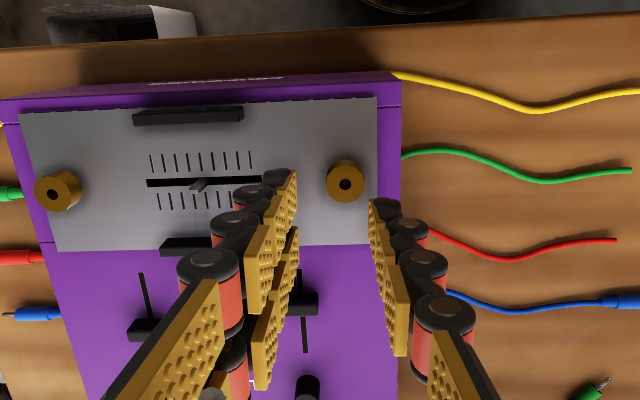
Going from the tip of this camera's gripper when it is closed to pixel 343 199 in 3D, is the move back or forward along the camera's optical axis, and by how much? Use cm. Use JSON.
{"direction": "forward", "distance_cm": 3.6}

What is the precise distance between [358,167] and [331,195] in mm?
19

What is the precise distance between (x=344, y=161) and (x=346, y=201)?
1.9cm

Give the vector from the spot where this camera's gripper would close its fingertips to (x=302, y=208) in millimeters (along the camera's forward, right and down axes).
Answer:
(53, -14, -10)

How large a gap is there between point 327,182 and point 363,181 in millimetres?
17

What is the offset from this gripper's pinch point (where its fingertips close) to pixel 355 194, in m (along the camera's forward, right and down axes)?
(0.035, 0.012, -0.017)

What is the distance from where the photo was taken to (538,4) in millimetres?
1034

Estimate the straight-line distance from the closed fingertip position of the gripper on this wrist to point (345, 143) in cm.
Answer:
5.8

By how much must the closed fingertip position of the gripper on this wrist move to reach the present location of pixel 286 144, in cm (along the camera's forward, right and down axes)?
(4.1, -2.1, -4.2)

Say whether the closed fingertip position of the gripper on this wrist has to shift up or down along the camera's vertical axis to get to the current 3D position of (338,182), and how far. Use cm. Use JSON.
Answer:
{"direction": "up", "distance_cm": 2.3}

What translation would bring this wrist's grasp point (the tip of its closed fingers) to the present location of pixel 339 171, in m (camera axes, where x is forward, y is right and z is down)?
(0.031, 0.004, -0.028)

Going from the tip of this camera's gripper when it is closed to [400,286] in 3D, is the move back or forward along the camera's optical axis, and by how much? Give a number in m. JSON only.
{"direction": "back", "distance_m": 0.051}

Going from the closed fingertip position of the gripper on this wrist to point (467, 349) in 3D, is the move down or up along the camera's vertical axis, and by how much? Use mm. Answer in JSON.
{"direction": "down", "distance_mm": 18}

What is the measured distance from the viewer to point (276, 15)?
106.9cm

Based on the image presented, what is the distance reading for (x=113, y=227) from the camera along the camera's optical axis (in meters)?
0.230

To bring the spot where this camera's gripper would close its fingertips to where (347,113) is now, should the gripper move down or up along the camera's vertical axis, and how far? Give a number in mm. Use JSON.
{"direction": "up", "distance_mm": 56}

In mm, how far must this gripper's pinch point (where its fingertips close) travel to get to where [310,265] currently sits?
72

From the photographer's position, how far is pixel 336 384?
26.5 centimetres

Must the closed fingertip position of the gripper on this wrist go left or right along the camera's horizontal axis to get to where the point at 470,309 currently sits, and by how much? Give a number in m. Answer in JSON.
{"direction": "right", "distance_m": 0.032}

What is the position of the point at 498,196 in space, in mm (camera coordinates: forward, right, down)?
(290, 121, -2)
